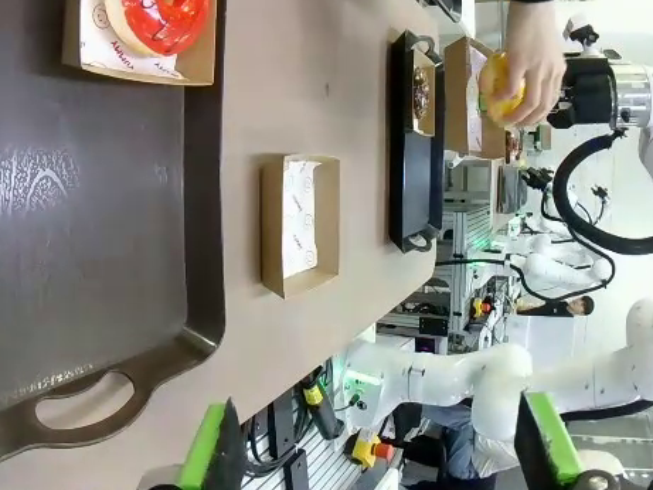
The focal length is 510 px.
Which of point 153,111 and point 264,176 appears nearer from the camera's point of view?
point 153,111

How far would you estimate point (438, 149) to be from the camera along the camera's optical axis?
3.505ft

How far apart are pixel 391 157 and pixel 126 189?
1.868 feet

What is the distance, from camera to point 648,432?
429.4 cm

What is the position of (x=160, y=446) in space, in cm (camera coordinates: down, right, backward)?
(16.8, -14.1, -39.3)

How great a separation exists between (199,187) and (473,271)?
7.547 ft

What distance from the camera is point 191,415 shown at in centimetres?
43.0

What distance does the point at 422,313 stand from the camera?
2.71m

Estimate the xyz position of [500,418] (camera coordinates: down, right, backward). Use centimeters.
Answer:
(34.7, 34.1, -93.8)

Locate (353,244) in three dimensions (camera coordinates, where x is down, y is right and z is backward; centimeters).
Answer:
(-0.1, 3.8, -73.0)

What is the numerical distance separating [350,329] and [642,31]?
4.59 meters

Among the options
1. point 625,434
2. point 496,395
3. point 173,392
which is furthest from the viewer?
point 625,434

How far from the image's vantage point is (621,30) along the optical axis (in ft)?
12.59

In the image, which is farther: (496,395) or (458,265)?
(458,265)

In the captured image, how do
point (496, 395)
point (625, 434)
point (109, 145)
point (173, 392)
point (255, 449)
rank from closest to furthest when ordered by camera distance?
point (109, 145)
point (173, 392)
point (255, 449)
point (496, 395)
point (625, 434)

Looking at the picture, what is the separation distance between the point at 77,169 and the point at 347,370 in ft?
2.87

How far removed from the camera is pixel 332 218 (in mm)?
616

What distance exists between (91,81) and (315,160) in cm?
31.9

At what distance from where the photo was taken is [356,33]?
2.262 ft

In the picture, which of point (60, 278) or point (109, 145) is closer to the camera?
point (60, 278)

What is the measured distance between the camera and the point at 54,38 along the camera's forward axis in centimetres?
27.7

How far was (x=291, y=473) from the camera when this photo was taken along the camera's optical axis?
895mm

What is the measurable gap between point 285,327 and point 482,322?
2276mm
